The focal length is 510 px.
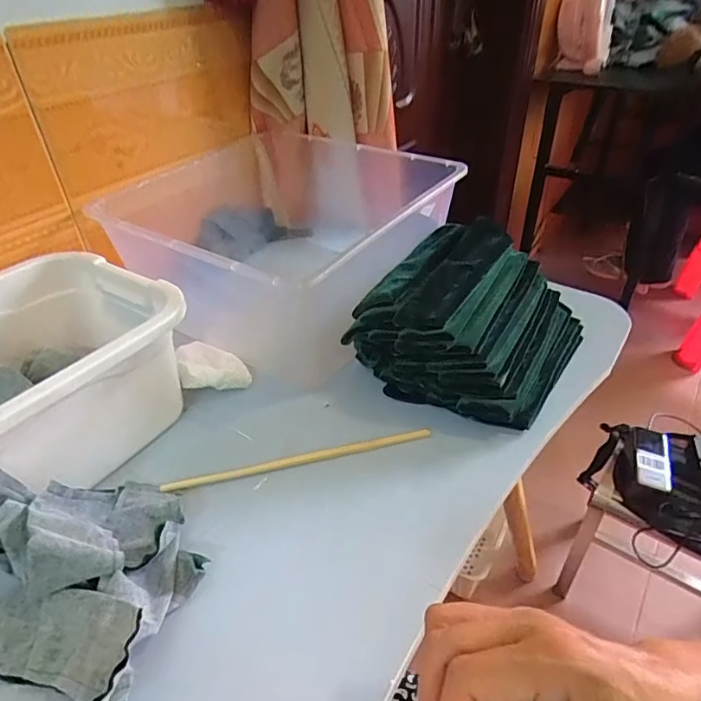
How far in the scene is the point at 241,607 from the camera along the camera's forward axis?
0.354 m

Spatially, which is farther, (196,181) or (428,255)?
(196,181)

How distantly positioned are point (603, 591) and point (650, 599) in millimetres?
85

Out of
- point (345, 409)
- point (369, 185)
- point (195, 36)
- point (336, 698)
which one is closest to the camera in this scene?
point (336, 698)

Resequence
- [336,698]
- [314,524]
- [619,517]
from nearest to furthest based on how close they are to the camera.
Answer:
[336,698] → [314,524] → [619,517]

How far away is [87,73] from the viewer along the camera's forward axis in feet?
1.590

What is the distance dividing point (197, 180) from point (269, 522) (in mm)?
422

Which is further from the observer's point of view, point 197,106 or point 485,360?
point 197,106

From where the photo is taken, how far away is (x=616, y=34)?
1.338 meters

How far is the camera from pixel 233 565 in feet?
1.206

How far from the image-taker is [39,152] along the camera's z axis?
47.4 centimetres

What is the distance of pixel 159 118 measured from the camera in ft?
1.867

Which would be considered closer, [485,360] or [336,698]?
[336,698]

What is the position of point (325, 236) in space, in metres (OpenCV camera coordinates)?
(-0.035, -0.160, 0.715)

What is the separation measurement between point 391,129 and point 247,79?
190 millimetres

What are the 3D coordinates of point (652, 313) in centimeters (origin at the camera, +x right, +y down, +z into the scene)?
(91.2, -11.1, 153.8)

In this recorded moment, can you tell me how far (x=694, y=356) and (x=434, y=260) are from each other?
4.383 feet

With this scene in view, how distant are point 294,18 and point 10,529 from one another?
592 millimetres

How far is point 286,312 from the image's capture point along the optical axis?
0.507m

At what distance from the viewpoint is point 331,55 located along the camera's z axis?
2.022 feet

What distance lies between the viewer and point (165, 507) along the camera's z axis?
377 mm

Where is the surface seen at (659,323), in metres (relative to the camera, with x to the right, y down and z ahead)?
(0.946, -0.084, 1.561)

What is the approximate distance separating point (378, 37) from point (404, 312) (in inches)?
14.59
